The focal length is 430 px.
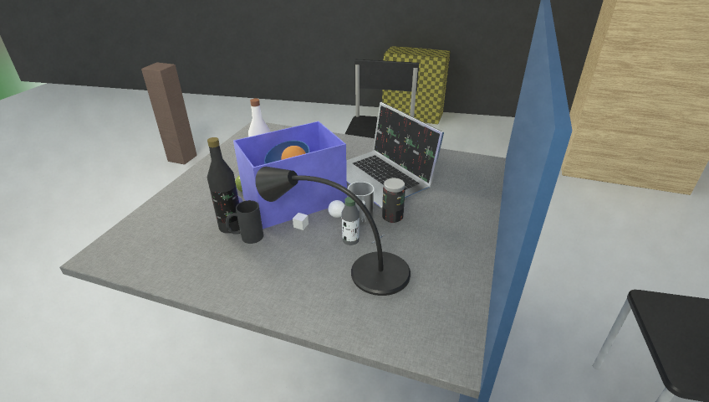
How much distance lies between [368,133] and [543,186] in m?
2.232

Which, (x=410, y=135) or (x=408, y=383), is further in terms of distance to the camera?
(x=408, y=383)

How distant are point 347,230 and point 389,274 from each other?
186 mm

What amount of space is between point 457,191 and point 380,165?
1.020ft

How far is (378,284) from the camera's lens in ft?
3.653

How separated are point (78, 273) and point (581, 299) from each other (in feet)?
7.250

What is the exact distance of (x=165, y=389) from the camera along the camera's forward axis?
1801 mm

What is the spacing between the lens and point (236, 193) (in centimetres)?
127.4

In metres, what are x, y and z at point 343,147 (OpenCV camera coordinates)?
(-0.035, -0.166, 1.334)

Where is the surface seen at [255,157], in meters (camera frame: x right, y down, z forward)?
(-0.330, -0.143, 1.422)

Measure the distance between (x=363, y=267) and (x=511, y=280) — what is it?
52.1cm

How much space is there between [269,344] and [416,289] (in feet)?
3.651

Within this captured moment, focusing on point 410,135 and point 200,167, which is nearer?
point 410,135

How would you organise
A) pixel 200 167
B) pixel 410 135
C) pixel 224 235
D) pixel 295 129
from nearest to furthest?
pixel 224 235, pixel 295 129, pixel 410 135, pixel 200 167

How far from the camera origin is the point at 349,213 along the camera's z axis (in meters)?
1.210

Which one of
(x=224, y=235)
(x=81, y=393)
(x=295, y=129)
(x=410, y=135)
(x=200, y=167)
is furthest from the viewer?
(x=81, y=393)

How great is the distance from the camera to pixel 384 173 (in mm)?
1585

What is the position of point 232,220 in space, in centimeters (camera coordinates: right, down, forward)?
(-37.0, 6.0, 129.9)

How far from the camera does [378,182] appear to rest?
1534 millimetres

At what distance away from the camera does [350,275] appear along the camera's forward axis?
1167mm

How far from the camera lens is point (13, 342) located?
199.6 cm

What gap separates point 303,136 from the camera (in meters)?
1.472
